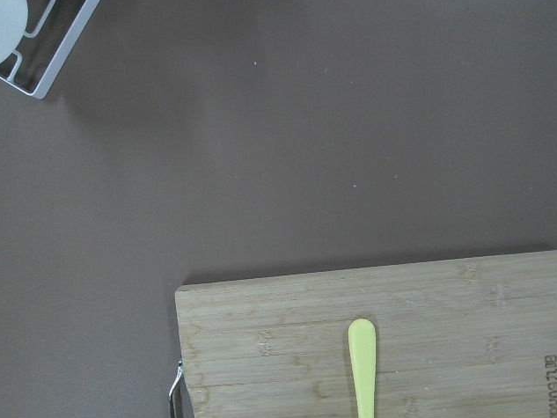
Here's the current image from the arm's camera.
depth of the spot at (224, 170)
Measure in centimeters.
The estimated depth of the spot at (224, 170) from the camera is 35.3 cm.
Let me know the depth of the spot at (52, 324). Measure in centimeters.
The camera sees the spot at (52, 324) at a depth of 36.1 cm.
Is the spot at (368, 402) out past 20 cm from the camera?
yes
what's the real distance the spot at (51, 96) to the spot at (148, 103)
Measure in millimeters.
The distance from the spot at (51, 96) to the spot at (148, 103) is 85 mm.
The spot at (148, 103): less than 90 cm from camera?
yes
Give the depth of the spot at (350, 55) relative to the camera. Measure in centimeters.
The depth of the spot at (350, 55) is 34.5 cm.
